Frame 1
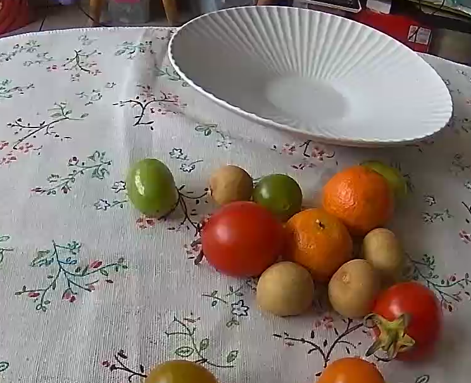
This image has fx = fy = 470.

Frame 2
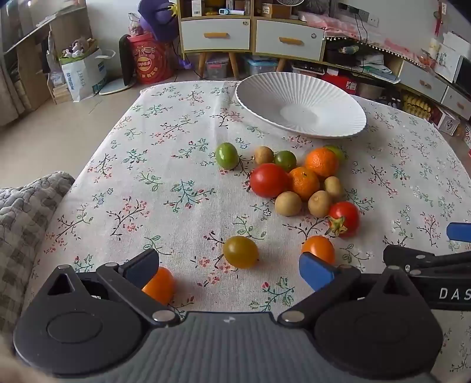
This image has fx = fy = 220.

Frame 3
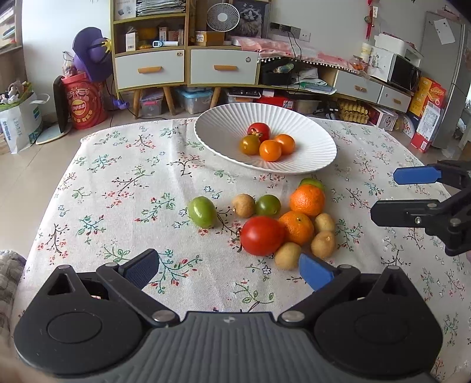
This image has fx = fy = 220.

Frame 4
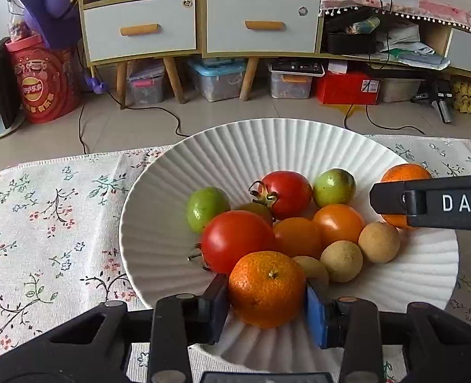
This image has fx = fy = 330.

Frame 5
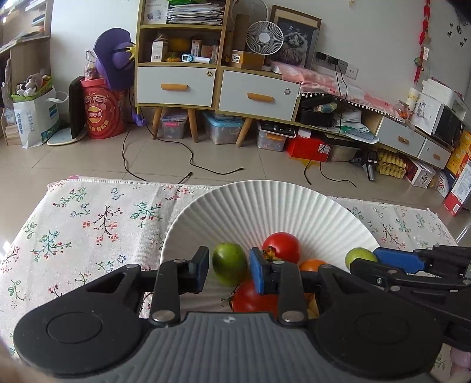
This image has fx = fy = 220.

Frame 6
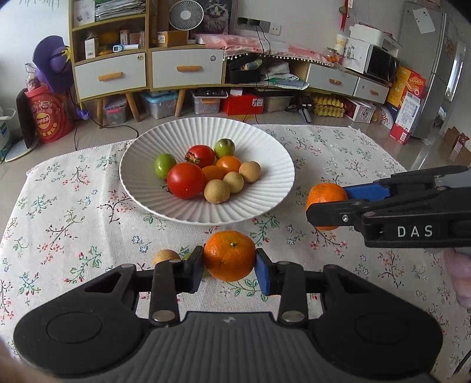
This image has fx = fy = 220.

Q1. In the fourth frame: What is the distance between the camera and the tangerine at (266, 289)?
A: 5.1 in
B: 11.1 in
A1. A: 5.1 in

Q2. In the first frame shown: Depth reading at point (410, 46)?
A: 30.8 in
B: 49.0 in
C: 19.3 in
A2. B: 49.0 in

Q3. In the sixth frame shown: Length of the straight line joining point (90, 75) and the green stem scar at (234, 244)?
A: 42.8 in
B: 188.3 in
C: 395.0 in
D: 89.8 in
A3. A: 42.8 in

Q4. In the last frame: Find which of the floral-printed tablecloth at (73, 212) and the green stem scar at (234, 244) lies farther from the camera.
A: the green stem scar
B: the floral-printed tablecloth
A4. B: the floral-printed tablecloth

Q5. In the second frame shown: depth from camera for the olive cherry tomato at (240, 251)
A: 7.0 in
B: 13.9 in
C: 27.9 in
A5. A: 7.0 in

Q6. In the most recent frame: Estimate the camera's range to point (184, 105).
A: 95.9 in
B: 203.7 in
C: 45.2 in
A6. C: 45.2 in

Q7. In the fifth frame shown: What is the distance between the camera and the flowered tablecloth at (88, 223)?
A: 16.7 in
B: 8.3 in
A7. B: 8.3 in

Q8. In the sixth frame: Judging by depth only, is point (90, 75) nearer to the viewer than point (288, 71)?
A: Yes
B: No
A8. A: Yes

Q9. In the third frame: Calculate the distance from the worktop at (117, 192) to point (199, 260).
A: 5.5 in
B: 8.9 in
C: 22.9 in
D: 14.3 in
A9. A: 5.5 in

